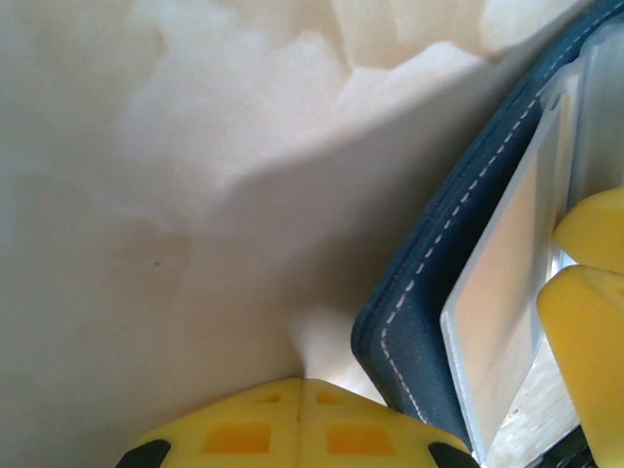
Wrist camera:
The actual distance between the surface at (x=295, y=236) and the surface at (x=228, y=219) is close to 0.5 in.
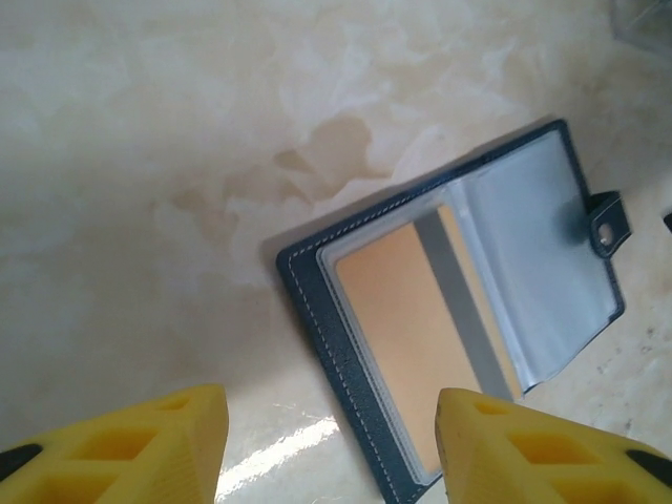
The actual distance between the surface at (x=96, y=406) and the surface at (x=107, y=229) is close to 2.0 in.
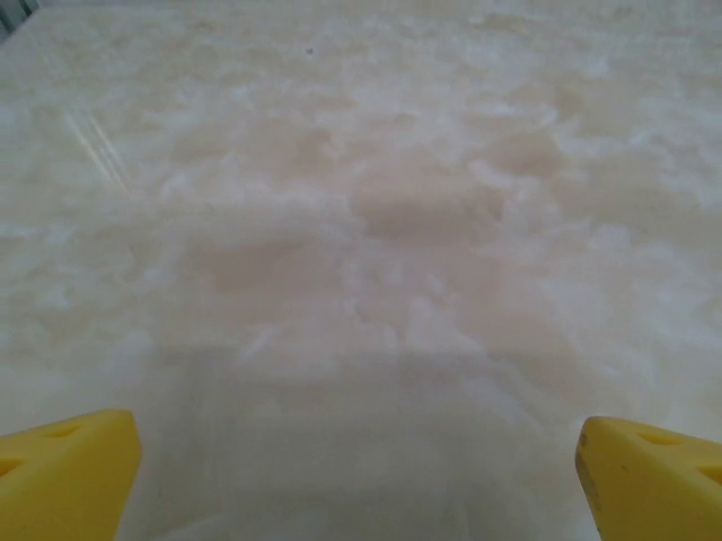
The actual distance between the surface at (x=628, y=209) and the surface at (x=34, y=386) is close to 10.1 in.
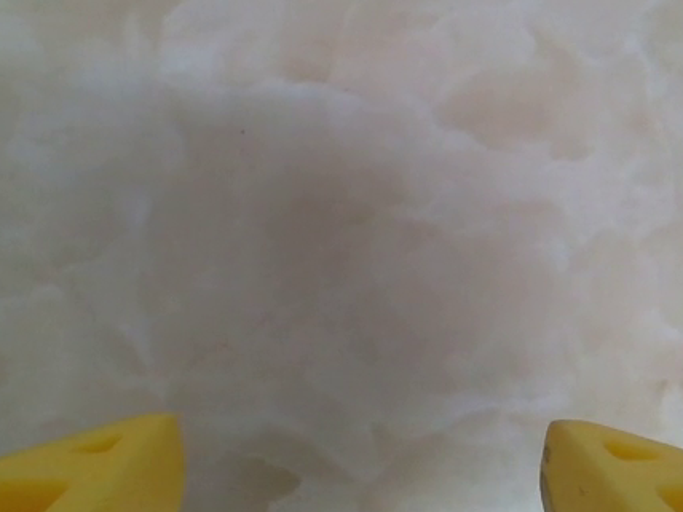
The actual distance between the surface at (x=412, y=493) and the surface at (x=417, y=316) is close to 1.3 in.
